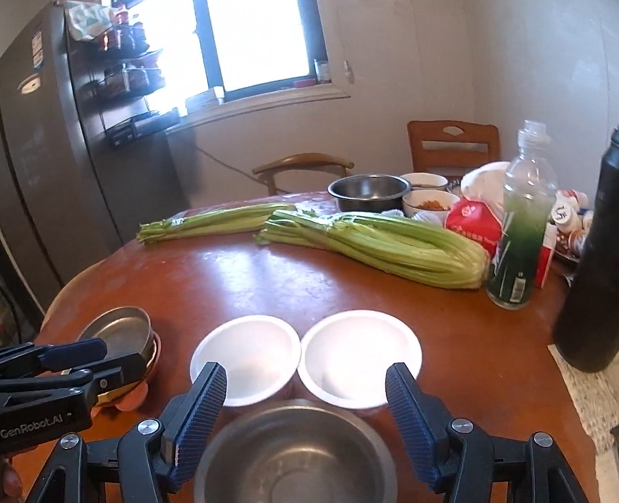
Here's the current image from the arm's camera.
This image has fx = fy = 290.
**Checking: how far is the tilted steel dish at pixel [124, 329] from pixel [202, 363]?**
18 cm

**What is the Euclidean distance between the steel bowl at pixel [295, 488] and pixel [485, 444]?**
20 cm

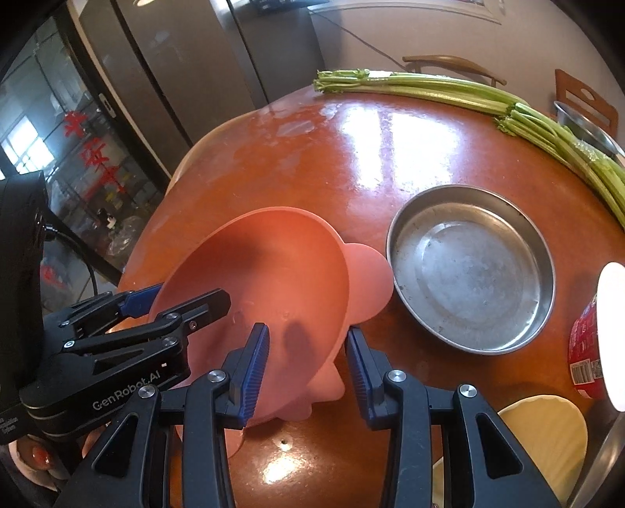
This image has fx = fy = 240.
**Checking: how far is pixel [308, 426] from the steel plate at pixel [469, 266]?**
16 cm

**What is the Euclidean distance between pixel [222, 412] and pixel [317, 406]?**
9 cm

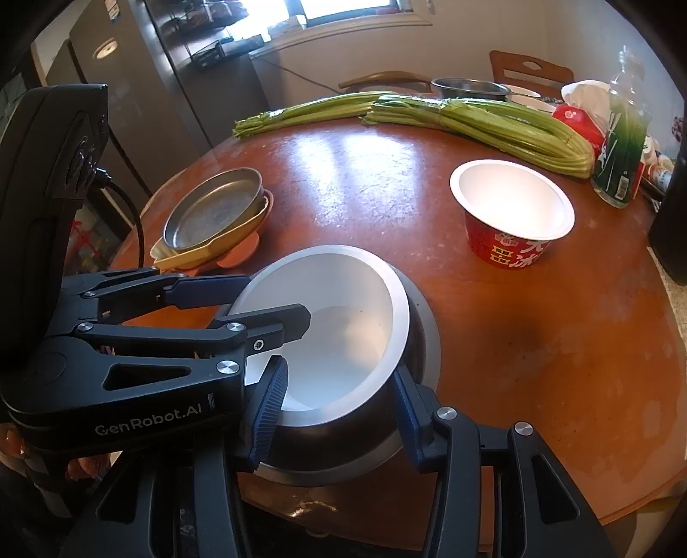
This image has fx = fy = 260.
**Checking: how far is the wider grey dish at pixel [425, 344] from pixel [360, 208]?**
19 cm

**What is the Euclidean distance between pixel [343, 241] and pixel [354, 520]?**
23 cm

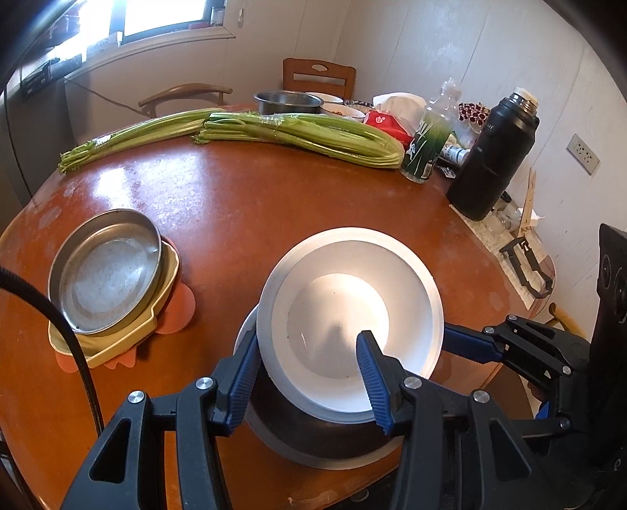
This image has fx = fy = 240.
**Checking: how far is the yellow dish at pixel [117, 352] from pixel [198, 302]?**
9 cm

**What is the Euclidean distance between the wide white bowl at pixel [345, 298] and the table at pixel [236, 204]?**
21 cm

